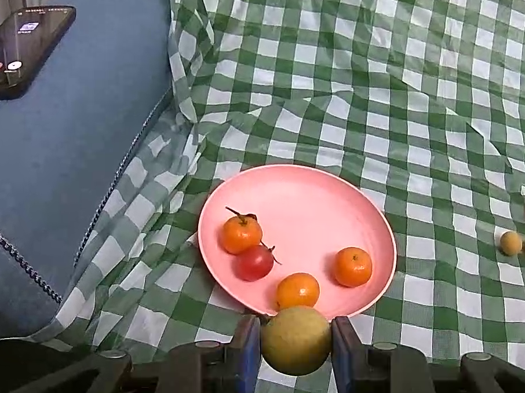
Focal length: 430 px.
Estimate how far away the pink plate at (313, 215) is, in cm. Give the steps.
Actual size ≈ 19.9 cm
Edges: (197, 233), (395, 248)
Size in the image = √((395 - 197)² + (248 - 233)²) = 199 px
Distance = focal length × actual size / size in the image = 430 × 19.9 / 199 = 43.0 cm
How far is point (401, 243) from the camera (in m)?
0.47
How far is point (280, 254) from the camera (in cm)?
42.6
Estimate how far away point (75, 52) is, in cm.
35.0
